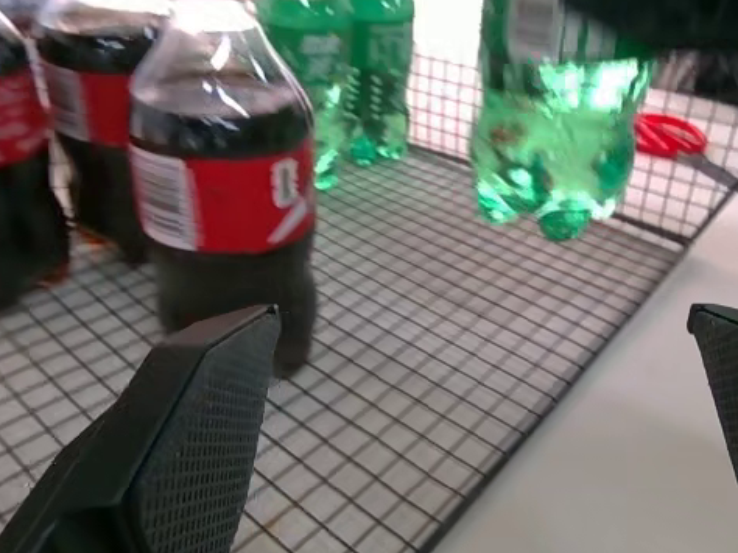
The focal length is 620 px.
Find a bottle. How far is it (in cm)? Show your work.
Position in the image: (555, 78)
Edge pixels: (479, 47), (653, 68)
Size in pixels = √((653 - 479)² + (68 - 47)²) = 175 px
True size ≈ 5.4 cm
Distance = focal length × true size / size in pixels = 620 × 5.4 / 175 = 19.1 cm
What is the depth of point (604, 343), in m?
0.28
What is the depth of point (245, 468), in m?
0.09
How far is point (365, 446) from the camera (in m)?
0.22
